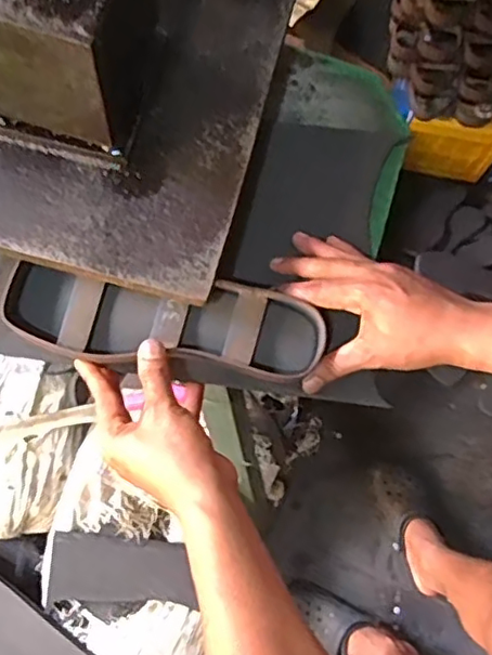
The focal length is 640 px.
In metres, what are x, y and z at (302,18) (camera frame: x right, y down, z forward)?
(0.100, -0.546, 1.191)

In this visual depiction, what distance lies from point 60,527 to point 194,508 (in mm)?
689

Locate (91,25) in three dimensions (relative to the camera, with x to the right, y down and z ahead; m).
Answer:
(-0.091, -0.176, 0.389)

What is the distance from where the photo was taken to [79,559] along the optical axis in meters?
1.012

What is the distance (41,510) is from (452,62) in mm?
1052

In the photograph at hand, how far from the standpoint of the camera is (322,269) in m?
0.530

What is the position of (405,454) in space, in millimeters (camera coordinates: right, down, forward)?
(323, 259, 1300)

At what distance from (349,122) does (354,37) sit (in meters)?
0.749

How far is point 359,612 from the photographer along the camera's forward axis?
1.206 meters

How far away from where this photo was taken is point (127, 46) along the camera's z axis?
52.2 centimetres

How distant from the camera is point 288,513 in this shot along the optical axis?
4.156ft

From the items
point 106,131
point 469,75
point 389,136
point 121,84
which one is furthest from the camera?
point 469,75

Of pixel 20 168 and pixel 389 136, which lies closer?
pixel 20 168

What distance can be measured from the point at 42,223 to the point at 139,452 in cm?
19.3

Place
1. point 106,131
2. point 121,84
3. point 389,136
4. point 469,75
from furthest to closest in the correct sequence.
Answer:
point 469,75, point 389,136, point 121,84, point 106,131

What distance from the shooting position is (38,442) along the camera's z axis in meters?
0.967

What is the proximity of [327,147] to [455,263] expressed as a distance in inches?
30.23

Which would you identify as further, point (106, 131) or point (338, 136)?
point (338, 136)

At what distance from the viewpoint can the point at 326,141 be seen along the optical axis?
0.609 m

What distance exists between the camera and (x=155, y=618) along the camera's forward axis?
100.4 centimetres

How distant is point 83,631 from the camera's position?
3.302 feet

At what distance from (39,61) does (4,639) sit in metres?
0.944

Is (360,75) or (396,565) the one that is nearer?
(360,75)
